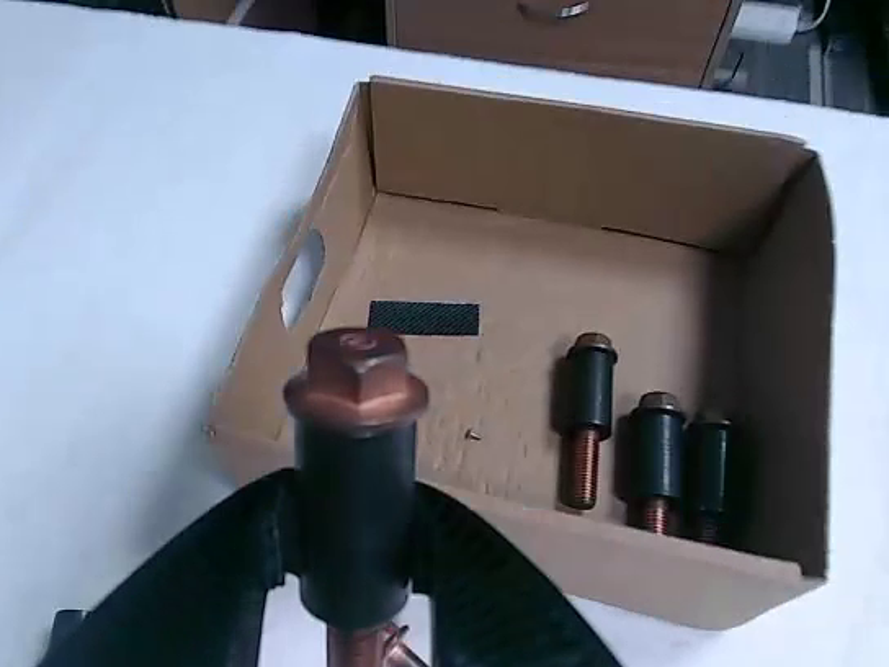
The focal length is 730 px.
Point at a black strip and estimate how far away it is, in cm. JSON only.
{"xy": [424, 319], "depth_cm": 34.4}
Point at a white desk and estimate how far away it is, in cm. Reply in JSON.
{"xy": [41, 196], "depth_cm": 40.6}
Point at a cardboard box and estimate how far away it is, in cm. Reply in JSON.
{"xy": [562, 147], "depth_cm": 33.3}
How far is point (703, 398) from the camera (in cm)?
31.2
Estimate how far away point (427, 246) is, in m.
0.369
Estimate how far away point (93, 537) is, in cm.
29.9
